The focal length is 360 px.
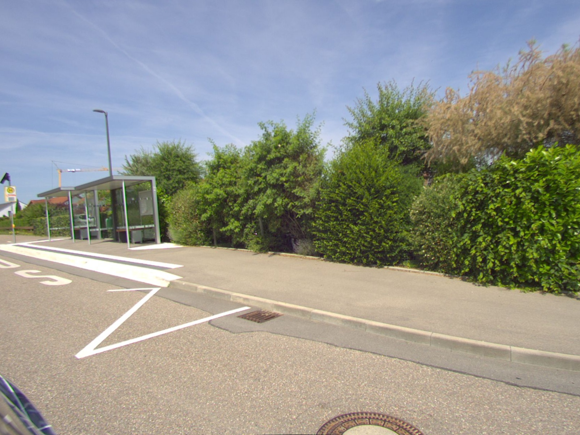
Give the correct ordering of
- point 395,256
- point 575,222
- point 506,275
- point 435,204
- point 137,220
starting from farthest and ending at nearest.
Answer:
point 137,220, point 395,256, point 435,204, point 506,275, point 575,222

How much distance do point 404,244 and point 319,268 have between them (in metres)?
1.88

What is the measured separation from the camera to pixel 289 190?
9.35m

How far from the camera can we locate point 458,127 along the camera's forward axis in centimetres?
778

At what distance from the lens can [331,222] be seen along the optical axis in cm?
877

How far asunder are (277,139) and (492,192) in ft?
16.9

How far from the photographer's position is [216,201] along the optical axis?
1138 cm

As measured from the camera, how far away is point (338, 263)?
840 centimetres

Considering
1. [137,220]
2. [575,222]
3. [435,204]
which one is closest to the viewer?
[575,222]

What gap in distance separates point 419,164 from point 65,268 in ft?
35.3

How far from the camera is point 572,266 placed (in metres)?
5.54

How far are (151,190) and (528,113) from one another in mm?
13268

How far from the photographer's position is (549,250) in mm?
5677

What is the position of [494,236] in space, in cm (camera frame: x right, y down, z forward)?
(350, 32, 606)

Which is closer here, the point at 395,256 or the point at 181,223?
the point at 395,256

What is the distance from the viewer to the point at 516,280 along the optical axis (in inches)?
241

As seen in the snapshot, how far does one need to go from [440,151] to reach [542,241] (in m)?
3.25

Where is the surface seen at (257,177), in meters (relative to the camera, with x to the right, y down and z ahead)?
(-0.88, -1.06, 9.86)

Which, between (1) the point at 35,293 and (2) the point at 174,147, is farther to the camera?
(2) the point at 174,147

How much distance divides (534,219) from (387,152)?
4.05 meters

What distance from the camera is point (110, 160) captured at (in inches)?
697

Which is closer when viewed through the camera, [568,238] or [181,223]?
[568,238]

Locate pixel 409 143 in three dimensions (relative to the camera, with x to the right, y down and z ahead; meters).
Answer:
(3.00, -1.82, 9.02)
